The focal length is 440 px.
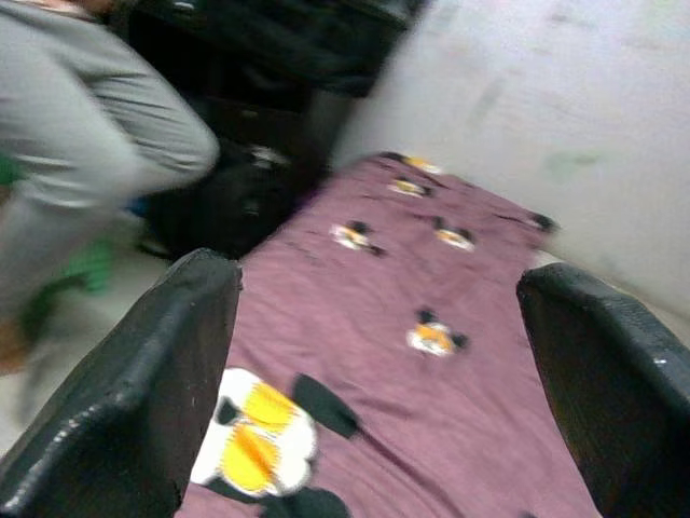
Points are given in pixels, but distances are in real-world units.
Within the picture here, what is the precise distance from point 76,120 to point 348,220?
1.889 ft

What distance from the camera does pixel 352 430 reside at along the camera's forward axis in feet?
1.785

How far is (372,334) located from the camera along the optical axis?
72.8 centimetres

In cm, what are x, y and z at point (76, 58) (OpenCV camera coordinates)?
(-48.1, -35.3, 78.2)

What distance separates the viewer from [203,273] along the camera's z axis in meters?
0.083

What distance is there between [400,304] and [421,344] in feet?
0.337

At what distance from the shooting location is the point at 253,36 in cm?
109.3

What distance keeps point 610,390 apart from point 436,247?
1022mm

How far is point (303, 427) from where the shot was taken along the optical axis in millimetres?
522

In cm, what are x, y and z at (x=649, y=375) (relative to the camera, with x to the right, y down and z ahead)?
(4.3, 1.7, 6.1)

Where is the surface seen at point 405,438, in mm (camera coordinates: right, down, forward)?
(78, 234, 564)

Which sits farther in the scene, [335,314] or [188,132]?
[188,132]

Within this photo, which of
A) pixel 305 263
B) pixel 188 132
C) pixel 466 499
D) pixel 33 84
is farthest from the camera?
pixel 188 132

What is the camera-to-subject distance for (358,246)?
0.956 meters

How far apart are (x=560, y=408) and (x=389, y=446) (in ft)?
1.640

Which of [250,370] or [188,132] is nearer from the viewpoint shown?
[250,370]

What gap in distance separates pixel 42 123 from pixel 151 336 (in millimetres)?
732

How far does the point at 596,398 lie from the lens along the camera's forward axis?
0.073 m

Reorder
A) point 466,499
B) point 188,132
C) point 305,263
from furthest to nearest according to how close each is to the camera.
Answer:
point 188,132
point 305,263
point 466,499

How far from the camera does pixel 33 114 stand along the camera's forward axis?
0.635m

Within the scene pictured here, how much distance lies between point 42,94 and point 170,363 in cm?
76.4

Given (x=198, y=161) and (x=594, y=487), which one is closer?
(x=594, y=487)

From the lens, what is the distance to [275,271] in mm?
786
